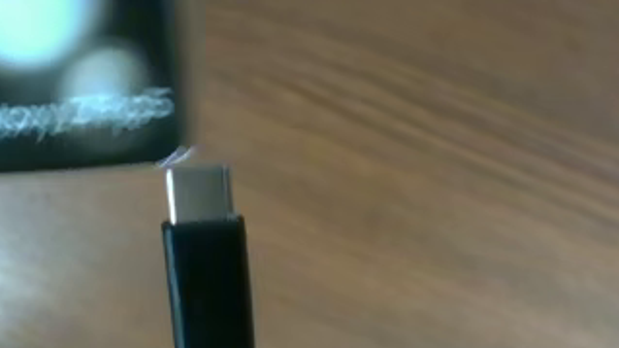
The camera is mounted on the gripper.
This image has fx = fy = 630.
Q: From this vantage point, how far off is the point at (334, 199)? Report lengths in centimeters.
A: Roughly 36.5 cm.
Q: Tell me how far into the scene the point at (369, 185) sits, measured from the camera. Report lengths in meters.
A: Looks like 0.363 m.
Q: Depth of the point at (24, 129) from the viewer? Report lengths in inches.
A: The camera is 6.0 in from the point at (24, 129).
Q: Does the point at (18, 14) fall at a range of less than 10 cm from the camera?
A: No
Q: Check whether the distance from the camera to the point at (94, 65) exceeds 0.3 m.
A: No
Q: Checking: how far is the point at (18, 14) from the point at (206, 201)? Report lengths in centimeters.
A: 10.0 cm
